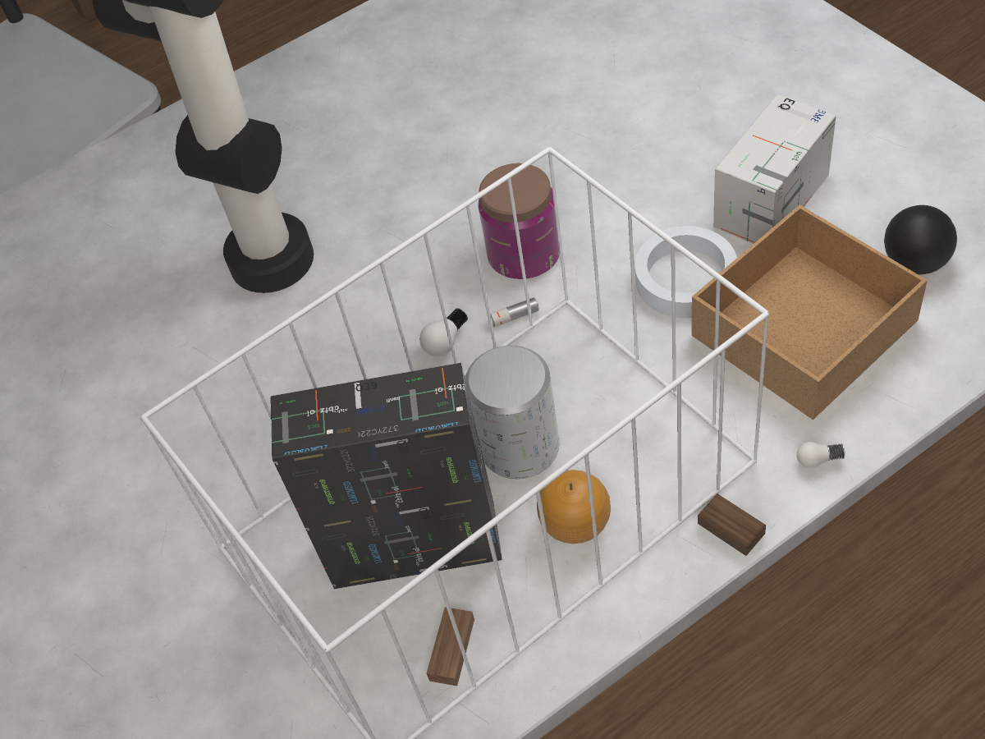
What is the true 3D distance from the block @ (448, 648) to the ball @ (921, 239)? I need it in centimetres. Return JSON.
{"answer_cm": 58.0}
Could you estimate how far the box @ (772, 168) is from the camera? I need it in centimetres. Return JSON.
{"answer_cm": 122.9}
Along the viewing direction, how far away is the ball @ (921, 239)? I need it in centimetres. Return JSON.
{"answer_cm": 118.7}
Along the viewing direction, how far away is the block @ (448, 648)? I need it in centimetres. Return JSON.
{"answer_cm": 104.3}
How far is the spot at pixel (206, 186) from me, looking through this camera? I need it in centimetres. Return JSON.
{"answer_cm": 143.6}
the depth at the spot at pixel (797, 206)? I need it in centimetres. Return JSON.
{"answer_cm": 128.7}
